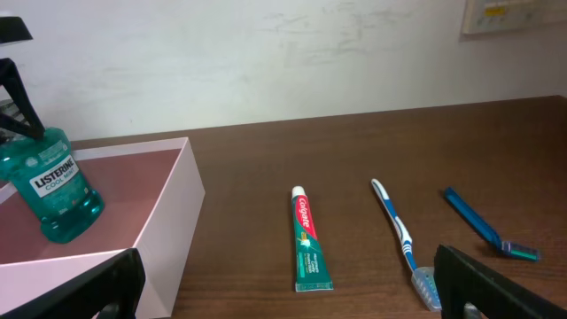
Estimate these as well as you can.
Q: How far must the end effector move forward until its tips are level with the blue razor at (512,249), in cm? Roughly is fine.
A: About 14 cm, forward only.
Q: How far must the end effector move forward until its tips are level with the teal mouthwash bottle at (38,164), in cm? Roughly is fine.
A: About 21 cm, forward only.
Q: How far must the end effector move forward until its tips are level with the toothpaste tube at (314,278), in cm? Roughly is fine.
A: About 13 cm, forward only.
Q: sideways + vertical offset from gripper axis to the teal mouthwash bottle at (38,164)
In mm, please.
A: Go 273 mm left and 67 mm down.
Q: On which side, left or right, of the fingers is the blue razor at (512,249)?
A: It's right for the blue razor at (512,249).
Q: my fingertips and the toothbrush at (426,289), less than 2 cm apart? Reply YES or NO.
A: NO
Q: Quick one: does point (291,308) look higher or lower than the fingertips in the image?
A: In the image, point (291,308) appears lower than the fingertips.
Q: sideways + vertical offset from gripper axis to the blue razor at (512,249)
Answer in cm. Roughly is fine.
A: You'd move 22 cm right and 12 cm down.
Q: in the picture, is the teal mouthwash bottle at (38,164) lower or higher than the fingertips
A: In the picture, the teal mouthwash bottle at (38,164) appears higher than the fingertips.
